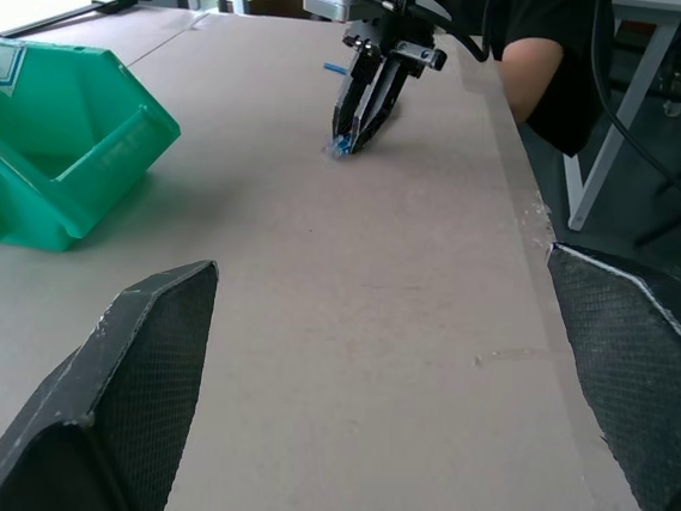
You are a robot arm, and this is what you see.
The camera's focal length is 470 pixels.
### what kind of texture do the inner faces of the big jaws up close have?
a fine grid-like texture

### What's the depth to the person at (530, 42)? A rough figure will do.
About 73 cm.

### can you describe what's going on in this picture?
a wrist camera looks out over a table, with two dark gripper jaws at the left and right edges. further back, another black gripper is pinching a small clear and blue item, with a green plastic bin off to the left. part of someone's arm and dark clothing shows at the top right.

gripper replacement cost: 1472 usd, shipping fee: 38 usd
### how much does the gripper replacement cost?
1472 usd

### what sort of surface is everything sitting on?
a plain beige-brown tabletop

